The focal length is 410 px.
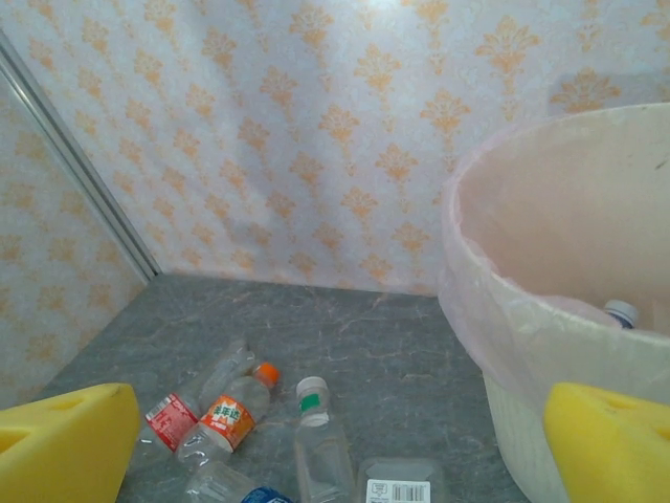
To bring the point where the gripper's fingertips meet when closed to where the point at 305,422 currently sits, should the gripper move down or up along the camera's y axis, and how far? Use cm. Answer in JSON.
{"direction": "down", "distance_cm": 16.5}

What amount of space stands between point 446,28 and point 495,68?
2.65 inches

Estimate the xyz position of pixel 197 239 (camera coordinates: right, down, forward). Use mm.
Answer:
(-289, -18, 833)

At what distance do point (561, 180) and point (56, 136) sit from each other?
0.843 metres

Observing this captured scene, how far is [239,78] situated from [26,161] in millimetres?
469

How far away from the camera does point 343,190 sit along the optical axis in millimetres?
613

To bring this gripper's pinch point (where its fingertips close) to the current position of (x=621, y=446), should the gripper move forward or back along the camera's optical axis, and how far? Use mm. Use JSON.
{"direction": "back", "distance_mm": 23}

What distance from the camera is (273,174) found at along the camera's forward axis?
0.647 m

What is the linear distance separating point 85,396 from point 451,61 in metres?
0.468

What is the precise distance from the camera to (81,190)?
2.689 ft

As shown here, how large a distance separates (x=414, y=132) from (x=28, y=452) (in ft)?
1.658

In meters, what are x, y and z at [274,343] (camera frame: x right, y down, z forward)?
(-0.103, 0.152, 0.656)

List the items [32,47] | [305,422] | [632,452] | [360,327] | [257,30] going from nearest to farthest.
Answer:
1. [632,452]
2. [305,422]
3. [257,30]
4. [360,327]
5. [32,47]

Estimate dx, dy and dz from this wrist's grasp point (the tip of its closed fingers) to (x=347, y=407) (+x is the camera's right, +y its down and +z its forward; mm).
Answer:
(10, 170, 435)

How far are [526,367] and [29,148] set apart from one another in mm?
879

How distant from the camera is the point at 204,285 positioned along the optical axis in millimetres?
843

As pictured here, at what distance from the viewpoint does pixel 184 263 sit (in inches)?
35.71

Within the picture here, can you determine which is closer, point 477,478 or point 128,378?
point 477,478

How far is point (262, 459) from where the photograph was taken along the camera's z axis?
50.1 cm

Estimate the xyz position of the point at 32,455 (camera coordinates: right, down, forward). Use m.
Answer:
(-0.047, 0.032, 0.063)

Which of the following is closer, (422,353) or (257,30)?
(257,30)

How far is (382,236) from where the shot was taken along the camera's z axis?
2.096 ft

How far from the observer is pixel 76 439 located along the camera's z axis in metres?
0.073

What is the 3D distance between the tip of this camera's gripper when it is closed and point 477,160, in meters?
0.286

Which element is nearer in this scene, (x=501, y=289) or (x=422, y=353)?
(x=501, y=289)

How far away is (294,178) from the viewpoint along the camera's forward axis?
0.636 metres

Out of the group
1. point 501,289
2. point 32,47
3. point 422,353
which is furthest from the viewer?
point 32,47
